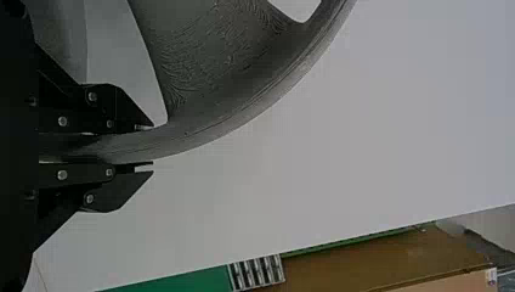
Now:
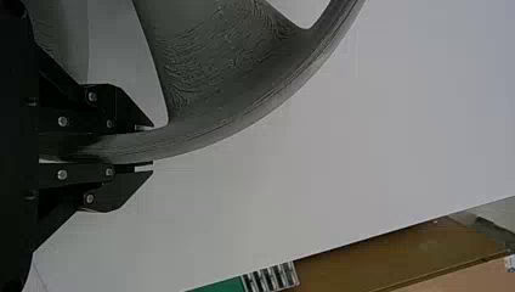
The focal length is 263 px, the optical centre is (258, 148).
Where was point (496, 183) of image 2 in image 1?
[462, 198]
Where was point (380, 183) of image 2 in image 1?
[353, 190]
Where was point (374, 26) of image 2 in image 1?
[357, 43]
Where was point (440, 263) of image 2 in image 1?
[423, 271]
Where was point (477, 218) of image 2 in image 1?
[466, 230]
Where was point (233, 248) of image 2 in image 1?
[211, 240]
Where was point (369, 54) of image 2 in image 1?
[351, 69]
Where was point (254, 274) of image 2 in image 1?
[241, 267]
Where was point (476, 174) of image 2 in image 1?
[445, 189]
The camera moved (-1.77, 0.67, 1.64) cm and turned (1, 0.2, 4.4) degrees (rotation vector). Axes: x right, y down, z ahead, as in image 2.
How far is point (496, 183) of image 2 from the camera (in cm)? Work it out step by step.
Same point in image 1: (462, 198)
Lens distortion: small
Corrected for the turn = (462, 198) rotated by (-1, -0.2, -4.4) degrees = (465, 187)
Parallax in x = 465 - 496 = -31 px
Pixels from centre = 465 - 258 = 207 px
Depth = (focal length * move right - pixels from centre * move ahead) / parallax = (263 * (-1.77) - 207 * 1.64) / (-31) = (-465.51 - 339.48) / (-31) = -804.99 / (-31) = 26.0 cm
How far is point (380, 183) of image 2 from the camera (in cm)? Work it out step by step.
Same point in image 1: (353, 190)
Lens distortion: small
Corrected for the turn = (353, 190) rotated by (-1, -0.2, -4.4) degrees = (355, 187)
Parallax in x = 355 - 380 = -25 px
Pixels from centre = 355 - 258 = 97 px
Depth = (focal length * move right - pixels from centre * move ahead) / parallax = (263 * (-1.77) - 97 * 1.64) / (-25) = (-465.51 - 159.08) / (-25) = -624.59 / (-25) = 25.0 cm
